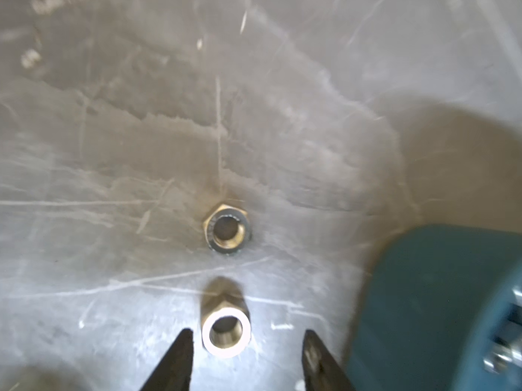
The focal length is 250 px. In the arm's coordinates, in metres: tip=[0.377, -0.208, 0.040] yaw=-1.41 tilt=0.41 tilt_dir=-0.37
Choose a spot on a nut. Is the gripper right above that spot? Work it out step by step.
Nut: at (225, 226)
Going straight down, the gripper lands at: (231, 306)
Gap right in the picture ~ 0.000 m
Gap up in the picture ~ 0.036 m
Picture right, in the arm's axes = (cos(yaw), sin(yaw)) = (cos(-1.41), sin(-1.41)) = (0.160, -0.987)
Picture up, in the arm's axes = (-sin(yaw), cos(yaw)) = (0.987, 0.160)
Move = gap right * picture right + gap up * picture up = 0.000 * (0.160, -0.987) + 0.036 * (0.987, 0.160) = (0.036, 0.006) m
Goal = tip + move = (0.377, -0.208) + (0.036, 0.006) = (0.413, -0.202) m
Distance to move = sqrt(0.036**2 + 0.006**2) = 0.036 m
Lined up (within 0.02 m)? 0.036 >= 0.02, so no
